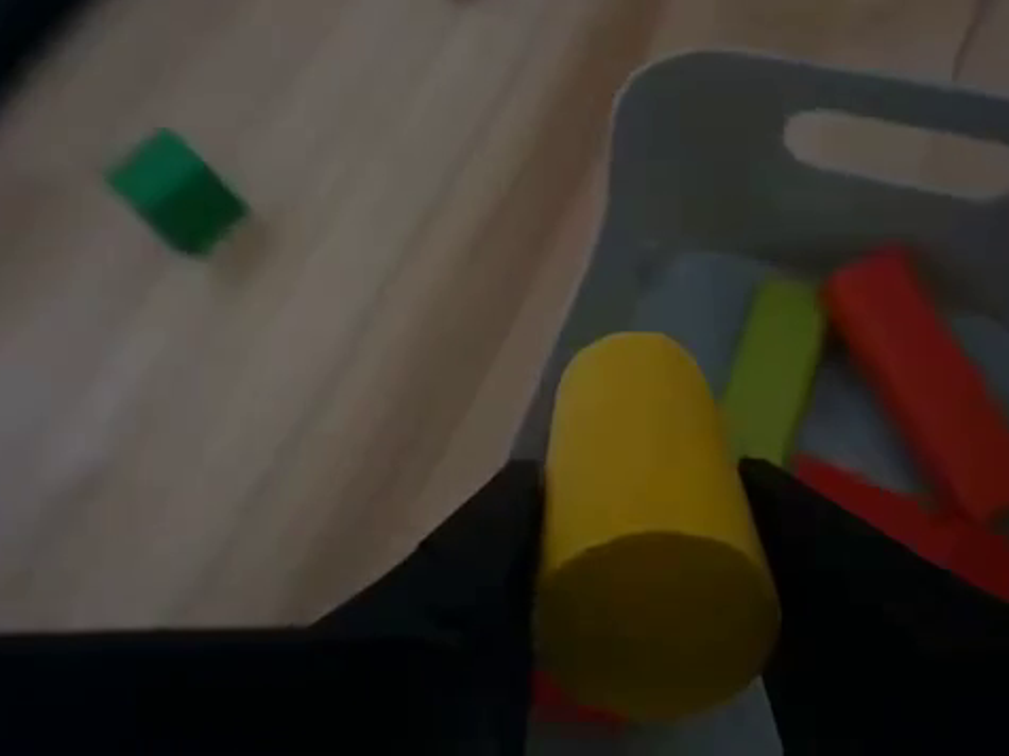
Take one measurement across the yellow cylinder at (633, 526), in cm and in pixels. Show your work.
True size ≈ 2.6 cm
Opposite edges: (546, 519), (755, 536)
Size in the image = √((755 − 546)² + (536 − 519)²) = 210 px
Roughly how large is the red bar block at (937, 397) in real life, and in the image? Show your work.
True size ≈ 7.8 cm
Opposite edges: (856, 265), (1007, 511)
Size in the image = √((1007 − 856)² + (511 − 265)²) = 289 px
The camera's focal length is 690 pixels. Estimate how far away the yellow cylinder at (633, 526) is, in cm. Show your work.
Depth = focal length × true size / size in the image = 690 × 2.6 / 210 = 8.5 cm
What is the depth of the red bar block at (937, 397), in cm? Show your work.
Depth = focal length × true size / size in the image = 690 × 7.8 / 289 = 18.6 cm
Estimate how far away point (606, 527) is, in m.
0.079
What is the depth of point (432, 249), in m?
0.254
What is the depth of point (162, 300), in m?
0.260
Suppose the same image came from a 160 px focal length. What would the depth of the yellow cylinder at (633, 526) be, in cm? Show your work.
Depth = focal length × true size / size in the image = 160 × 2.6 / 210 = 2.0 cm
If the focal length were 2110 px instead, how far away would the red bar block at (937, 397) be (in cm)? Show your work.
Depth = focal length × true size / size in the image = 2110 × 7.8 / 289 = 56.9 cm
